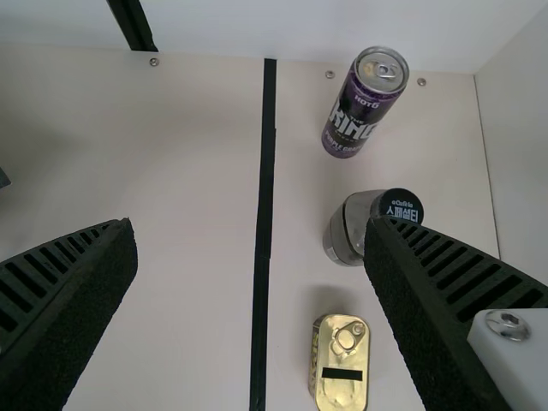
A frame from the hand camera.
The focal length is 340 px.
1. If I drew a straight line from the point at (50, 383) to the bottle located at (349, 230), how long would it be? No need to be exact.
roughly 0.27 m
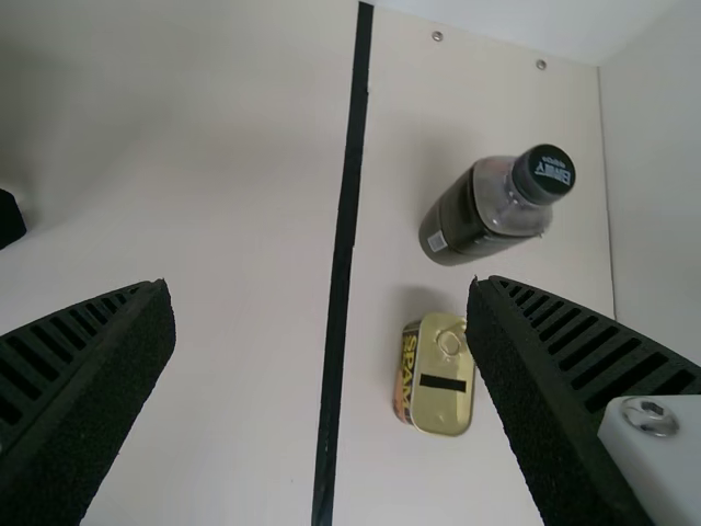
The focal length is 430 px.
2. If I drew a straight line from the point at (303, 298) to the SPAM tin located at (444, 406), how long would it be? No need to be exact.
roughly 0.15 m
